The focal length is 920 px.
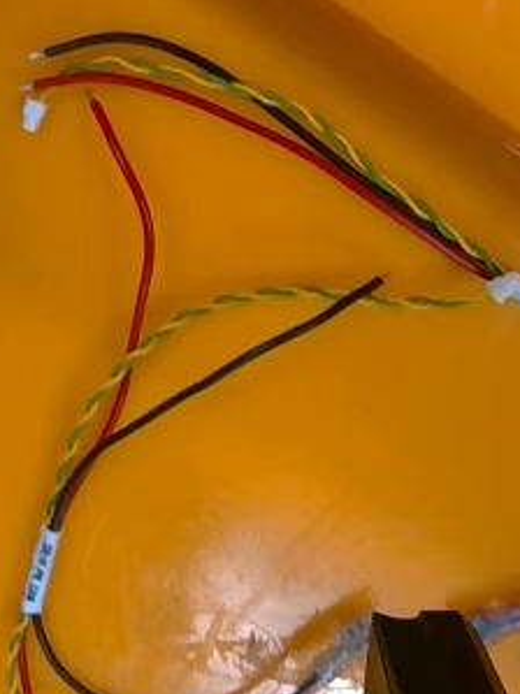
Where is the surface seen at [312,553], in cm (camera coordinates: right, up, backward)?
(1.1, -4.4, -21.1)

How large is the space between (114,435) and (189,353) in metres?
0.025

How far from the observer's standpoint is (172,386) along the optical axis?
7.54 inches

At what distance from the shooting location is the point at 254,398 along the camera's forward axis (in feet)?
0.634

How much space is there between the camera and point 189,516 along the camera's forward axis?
20.6 cm

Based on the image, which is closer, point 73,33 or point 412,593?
point 73,33

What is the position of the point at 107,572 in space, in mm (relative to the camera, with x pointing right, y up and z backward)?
(-34, -50, -213)

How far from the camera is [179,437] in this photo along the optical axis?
7.76 inches

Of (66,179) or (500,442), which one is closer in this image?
(66,179)

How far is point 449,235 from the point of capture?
177mm

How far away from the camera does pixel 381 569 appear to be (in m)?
0.214

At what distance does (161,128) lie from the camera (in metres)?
0.166

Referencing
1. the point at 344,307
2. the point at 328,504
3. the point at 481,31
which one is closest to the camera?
the point at 481,31

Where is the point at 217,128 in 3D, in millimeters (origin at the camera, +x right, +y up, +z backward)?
(-8, 40, -167)

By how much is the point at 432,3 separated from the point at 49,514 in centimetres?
14.4

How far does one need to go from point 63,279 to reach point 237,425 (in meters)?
0.048

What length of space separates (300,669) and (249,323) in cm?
8.9

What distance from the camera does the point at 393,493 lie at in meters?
0.205

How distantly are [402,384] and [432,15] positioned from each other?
4.11 inches

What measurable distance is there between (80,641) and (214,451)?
0.061 metres

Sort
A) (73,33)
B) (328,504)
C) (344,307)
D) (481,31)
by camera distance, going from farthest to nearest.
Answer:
(328,504)
(344,307)
(73,33)
(481,31)

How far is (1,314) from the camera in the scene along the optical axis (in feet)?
0.600
